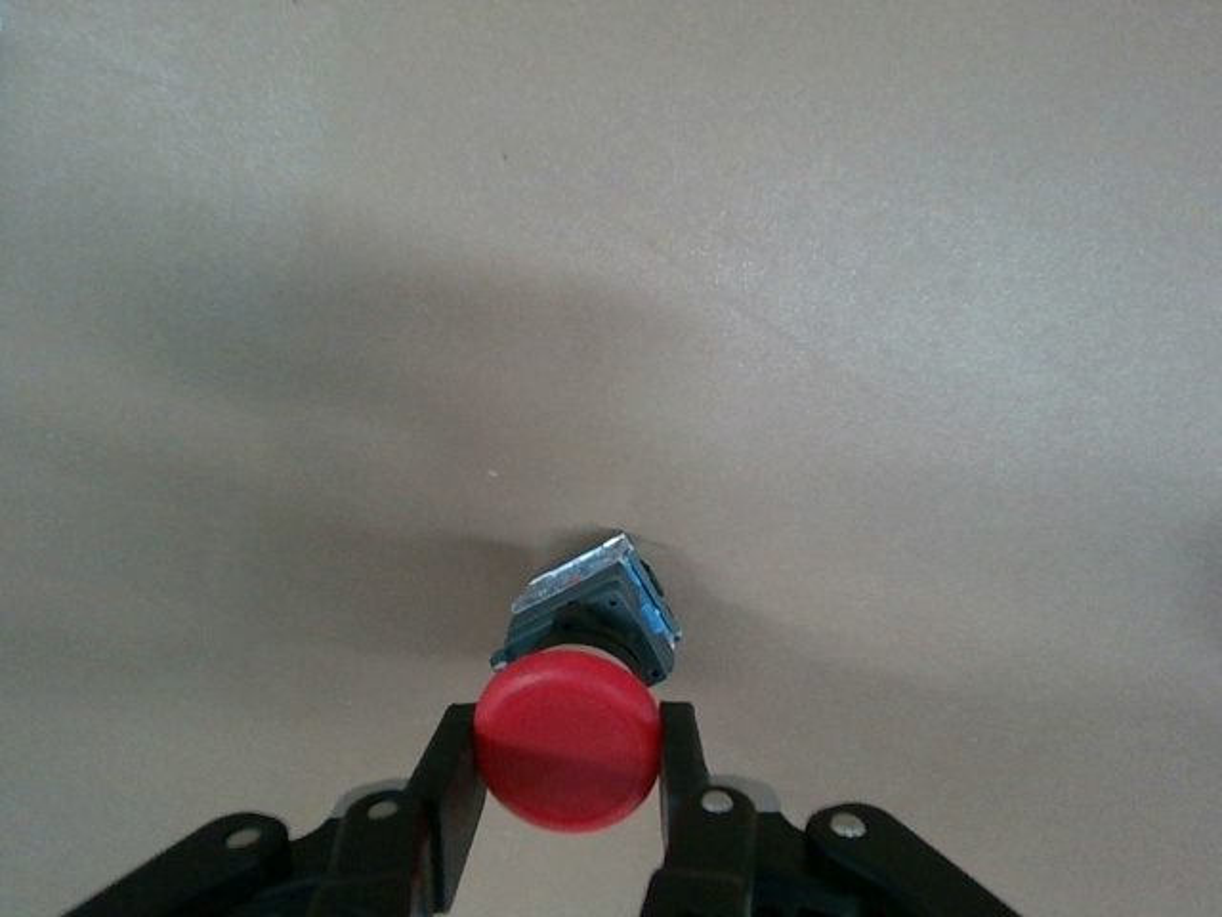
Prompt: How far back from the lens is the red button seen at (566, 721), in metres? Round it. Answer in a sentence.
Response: The camera is separated from the red button seen at (566, 721) by 0.14 metres.

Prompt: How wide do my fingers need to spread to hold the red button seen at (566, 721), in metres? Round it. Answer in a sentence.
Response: For the red button seen at (566, 721), the width is 0.03 metres.

